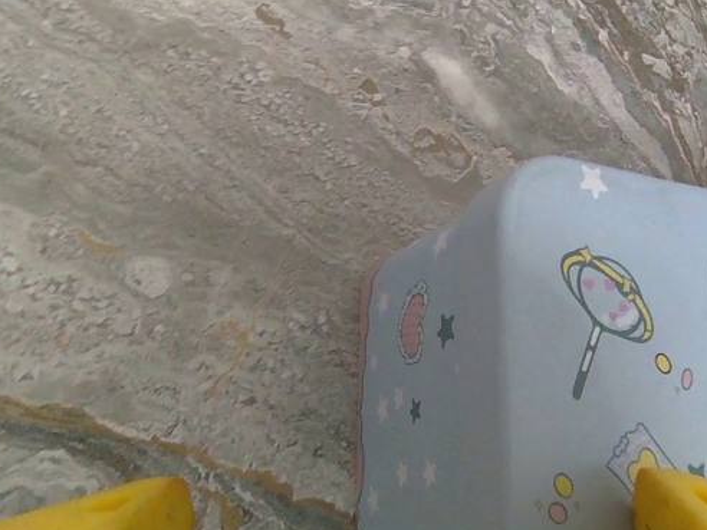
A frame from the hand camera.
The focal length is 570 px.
**depth of the spot at [558, 23] relative to the tin at [506, 381], how much more
Round it.**
12 centimetres

**From where this photo was taken, how far away is the spot at [0, 466]? Round it.**
12 centimetres

**Seen from the camera, which is farther off, the spot at [269, 84] or the spot at [454, 392]?**
the spot at [269, 84]

**Is the spot at [674, 33] more remote from the camera than the spot at [157, 513]? Reply YES or NO.**
YES

